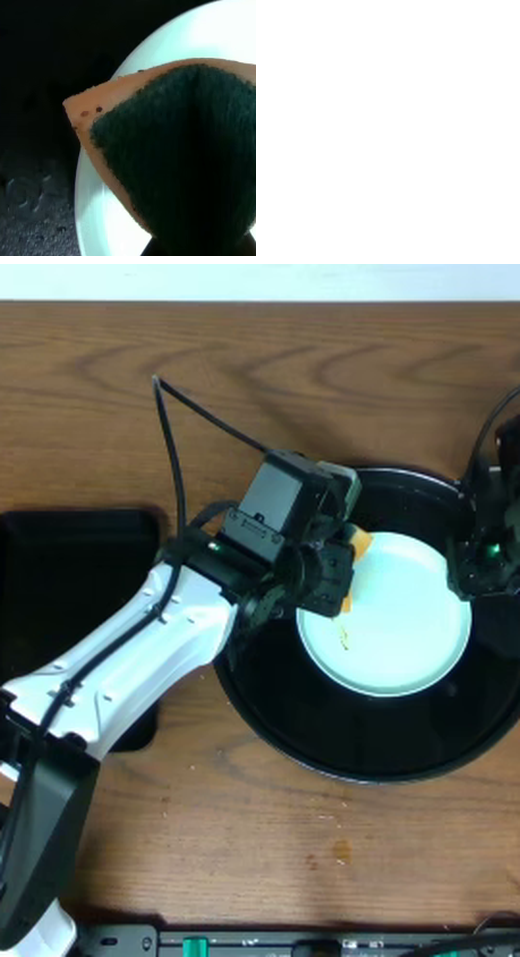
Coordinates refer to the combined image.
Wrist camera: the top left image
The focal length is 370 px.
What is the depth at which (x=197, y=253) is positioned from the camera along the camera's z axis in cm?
6.9

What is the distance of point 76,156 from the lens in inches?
6.97

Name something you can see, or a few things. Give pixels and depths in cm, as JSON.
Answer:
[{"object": "orange sponge", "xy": [192, 151], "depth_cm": 7.2}]

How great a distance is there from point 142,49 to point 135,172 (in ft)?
0.346

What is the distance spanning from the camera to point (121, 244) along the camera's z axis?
17.7cm

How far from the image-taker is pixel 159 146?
0.239 ft

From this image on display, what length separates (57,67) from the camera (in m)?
0.177

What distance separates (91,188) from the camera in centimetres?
17.0

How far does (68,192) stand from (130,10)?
0.091 metres

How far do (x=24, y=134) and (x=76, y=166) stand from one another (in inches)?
1.06

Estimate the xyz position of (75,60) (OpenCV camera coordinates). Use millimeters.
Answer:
(-24, -32, 178)

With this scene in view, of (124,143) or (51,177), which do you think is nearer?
(124,143)

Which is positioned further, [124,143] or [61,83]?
[61,83]

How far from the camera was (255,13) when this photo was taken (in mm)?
170

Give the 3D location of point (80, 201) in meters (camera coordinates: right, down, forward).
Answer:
(-0.019, 0.031, 0.169)

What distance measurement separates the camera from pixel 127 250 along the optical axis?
0.582 ft

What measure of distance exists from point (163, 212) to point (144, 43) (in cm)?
11.1

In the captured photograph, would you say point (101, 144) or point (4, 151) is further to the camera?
point (4, 151)
